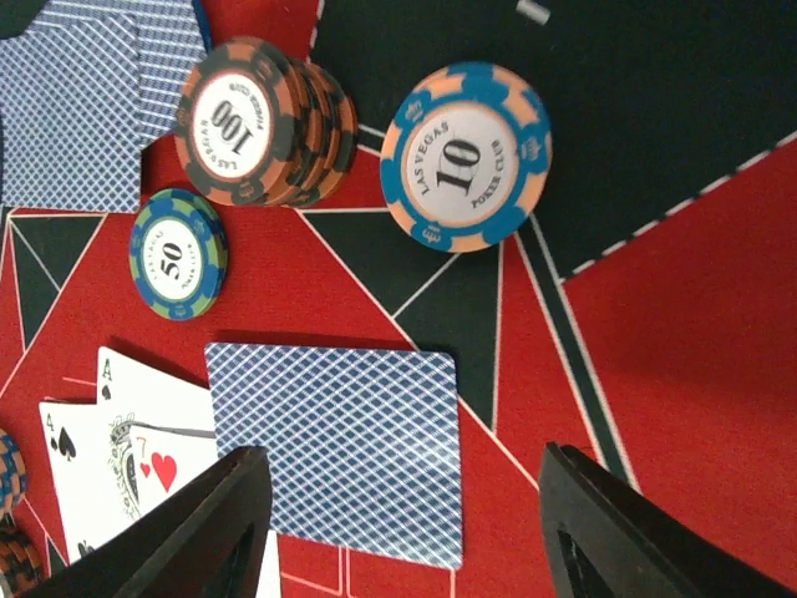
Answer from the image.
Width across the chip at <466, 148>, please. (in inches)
1.5 inches
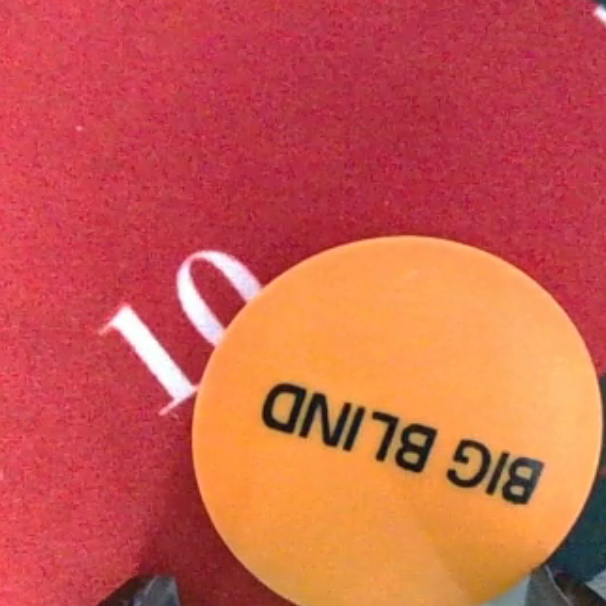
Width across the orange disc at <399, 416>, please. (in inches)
1.9 inches
